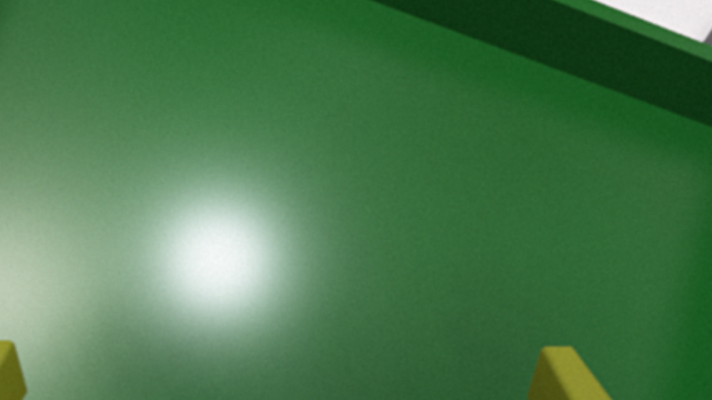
(1) How far do the arm's fingertips sit from the tray at pixel (260, 245)? A rough figure will do.
Solution: 7 cm
